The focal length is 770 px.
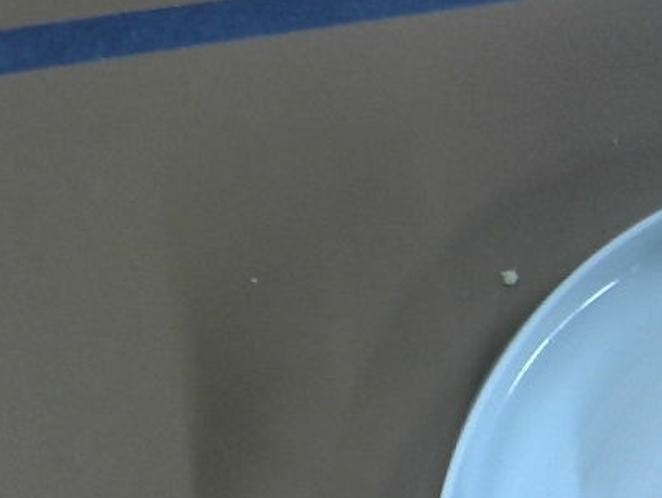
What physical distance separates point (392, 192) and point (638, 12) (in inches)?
2.94

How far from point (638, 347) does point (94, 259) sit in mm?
127

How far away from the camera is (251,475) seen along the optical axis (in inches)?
6.93

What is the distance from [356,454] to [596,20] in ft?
0.39

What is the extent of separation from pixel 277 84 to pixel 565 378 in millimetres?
95

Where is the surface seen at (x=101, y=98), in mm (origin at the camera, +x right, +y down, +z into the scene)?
(-51, -34, 168)

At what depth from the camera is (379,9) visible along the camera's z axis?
17.9 centimetres

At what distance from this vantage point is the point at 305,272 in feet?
0.58

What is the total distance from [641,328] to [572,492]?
1.63 inches

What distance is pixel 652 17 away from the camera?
19.2 centimetres

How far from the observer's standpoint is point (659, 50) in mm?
192

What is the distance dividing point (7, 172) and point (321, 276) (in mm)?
74

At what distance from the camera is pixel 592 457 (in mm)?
184

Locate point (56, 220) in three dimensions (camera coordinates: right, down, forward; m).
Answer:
(-0.061, -0.006, 0.167)

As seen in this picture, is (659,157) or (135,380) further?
(659,157)

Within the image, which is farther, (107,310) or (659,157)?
(659,157)

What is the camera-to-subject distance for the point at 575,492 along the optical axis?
7.23 inches

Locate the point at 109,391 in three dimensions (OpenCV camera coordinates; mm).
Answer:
(-50, 32, 170)

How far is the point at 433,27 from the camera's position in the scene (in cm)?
18.1

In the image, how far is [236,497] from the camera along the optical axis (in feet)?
0.58
